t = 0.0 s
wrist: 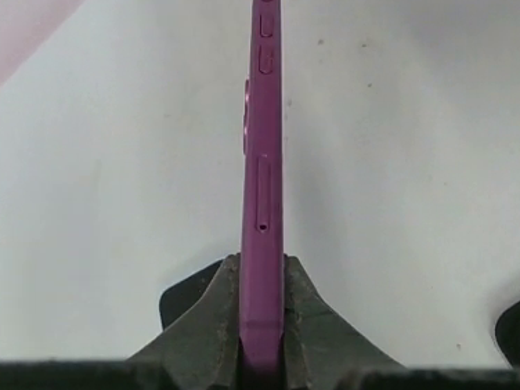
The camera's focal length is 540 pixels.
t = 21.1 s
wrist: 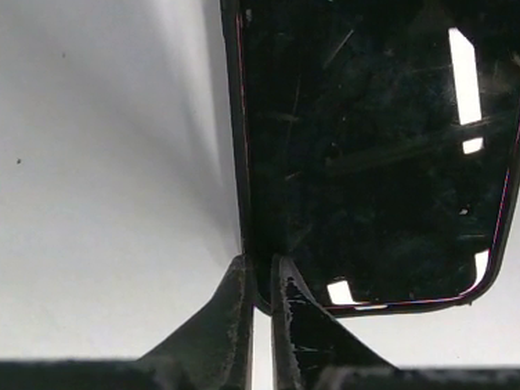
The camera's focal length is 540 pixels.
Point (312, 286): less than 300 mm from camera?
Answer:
yep
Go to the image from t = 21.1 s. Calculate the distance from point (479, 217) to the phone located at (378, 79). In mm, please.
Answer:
50 mm or so.
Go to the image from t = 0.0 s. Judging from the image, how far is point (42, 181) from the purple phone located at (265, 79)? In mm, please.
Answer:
Estimated: 453 mm.
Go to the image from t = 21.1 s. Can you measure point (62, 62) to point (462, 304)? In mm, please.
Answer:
Just about 129 mm.
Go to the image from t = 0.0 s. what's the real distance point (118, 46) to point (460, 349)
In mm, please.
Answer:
About 405 mm, straight-line.
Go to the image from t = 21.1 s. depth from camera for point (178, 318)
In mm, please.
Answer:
It's roughly 165 mm from the lens.
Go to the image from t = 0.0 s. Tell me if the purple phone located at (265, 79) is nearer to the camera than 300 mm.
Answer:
yep
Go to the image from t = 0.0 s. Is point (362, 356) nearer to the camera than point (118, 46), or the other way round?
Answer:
Looks like point (362, 356).
